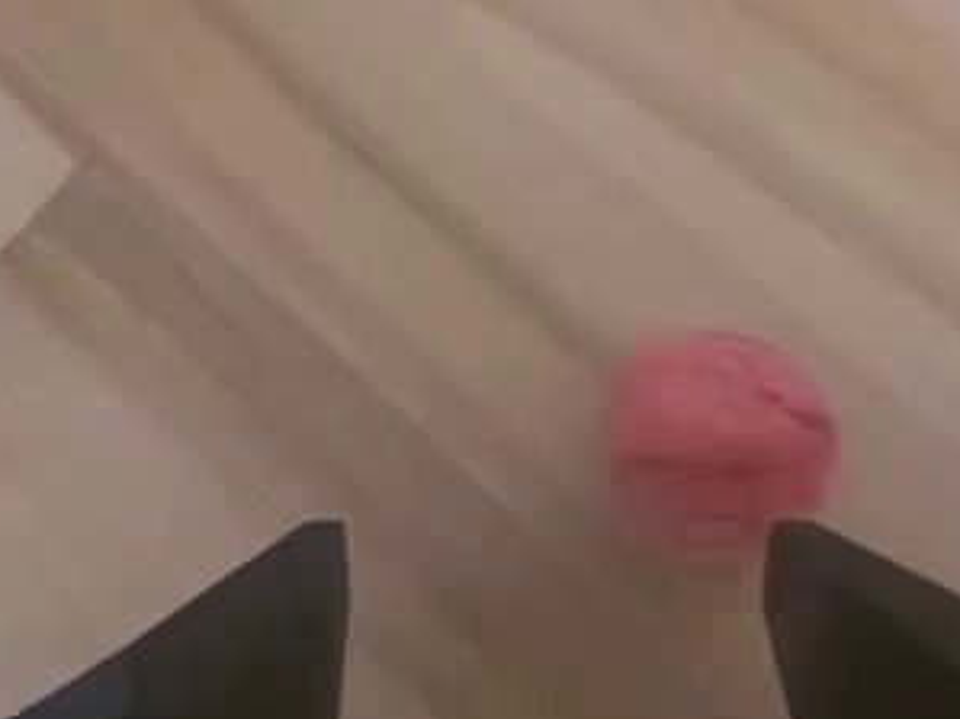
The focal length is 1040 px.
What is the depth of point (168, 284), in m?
0.16
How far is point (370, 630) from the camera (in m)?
0.14
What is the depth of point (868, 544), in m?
0.13
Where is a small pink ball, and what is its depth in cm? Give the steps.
Location: (720, 412)
Edge pixels: (608, 441), (839, 441)
Span in pixels = 839 − 608 = 231 px
Real span ≈ 2.9 cm
Distance from the camera = focal length × real span / span in pixels = 1040 × 2.9 / 231 = 13.1 cm
